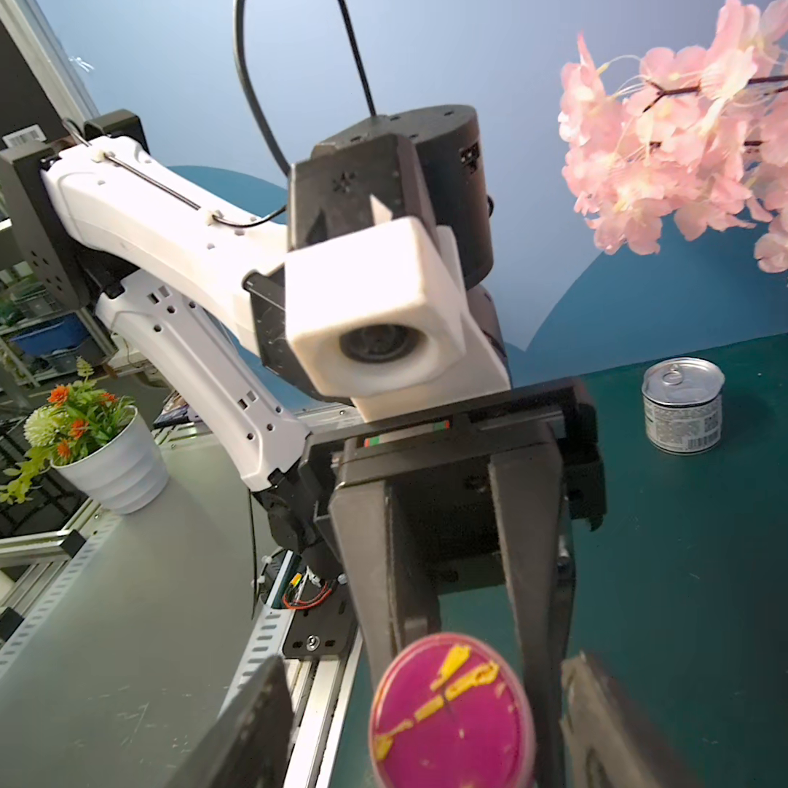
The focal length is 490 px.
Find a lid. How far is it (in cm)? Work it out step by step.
Location: (450, 735)
Edge pixels: (370, 750), (531, 718)
Apparent span = sqrt((531 - 370)**2 + (750 - 718)**2) = 164 px
Real span ~ 3.2 cm
Distance = focal length * real span / apparent span = 490 * 3.2 / 164 = 9.6 cm
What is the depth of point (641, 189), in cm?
31.3
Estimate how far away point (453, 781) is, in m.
0.092
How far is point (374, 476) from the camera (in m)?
0.161
